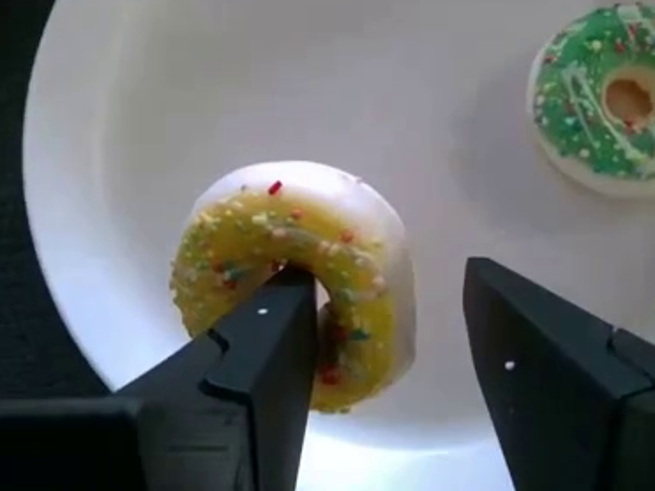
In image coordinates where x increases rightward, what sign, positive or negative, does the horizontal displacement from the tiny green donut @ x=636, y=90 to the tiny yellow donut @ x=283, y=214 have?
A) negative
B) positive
A) negative
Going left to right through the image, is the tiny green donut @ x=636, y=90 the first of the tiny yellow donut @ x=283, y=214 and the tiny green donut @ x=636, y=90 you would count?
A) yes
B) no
B) no
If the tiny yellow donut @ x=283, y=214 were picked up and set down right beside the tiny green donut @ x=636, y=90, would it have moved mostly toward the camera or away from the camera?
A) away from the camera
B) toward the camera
A) away from the camera
